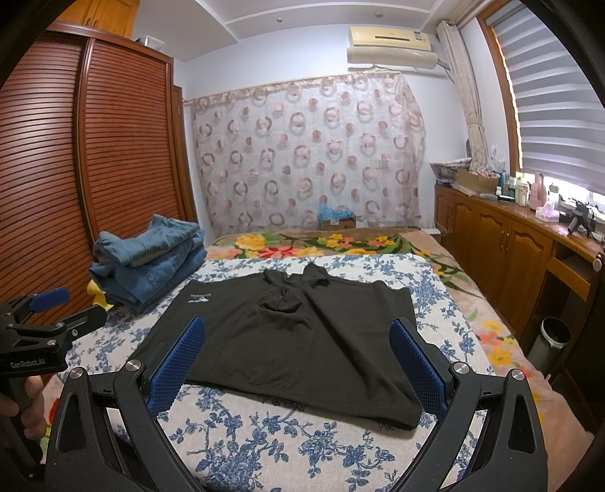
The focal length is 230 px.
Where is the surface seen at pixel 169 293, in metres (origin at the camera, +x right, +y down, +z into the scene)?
(-0.273, 0.092, 0.447)

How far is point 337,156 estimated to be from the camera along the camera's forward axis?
6.648ft

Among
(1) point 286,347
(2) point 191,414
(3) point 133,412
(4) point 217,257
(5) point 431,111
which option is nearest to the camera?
(3) point 133,412

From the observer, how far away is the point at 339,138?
6.431 feet

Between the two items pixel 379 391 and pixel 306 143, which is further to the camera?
pixel 306 143

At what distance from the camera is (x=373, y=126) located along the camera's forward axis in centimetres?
185.0

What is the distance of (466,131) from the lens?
1.663 m

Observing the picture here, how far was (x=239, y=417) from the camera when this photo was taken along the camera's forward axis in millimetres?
190

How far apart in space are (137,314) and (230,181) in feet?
6.803

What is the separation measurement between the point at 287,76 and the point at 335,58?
51.2 centimetres

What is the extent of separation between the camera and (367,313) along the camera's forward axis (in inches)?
12.56

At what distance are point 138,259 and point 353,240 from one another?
1223 millimetres

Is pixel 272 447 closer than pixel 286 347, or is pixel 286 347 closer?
pixel 272 447

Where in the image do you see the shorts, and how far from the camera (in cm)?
(287, 341), 29.1 cm

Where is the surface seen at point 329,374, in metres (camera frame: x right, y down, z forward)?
(0.037, 0.136, 0.230)

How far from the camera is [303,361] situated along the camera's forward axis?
0.831 ft

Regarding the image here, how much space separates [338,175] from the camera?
2.089m

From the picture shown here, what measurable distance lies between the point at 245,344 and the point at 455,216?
1.970 meters
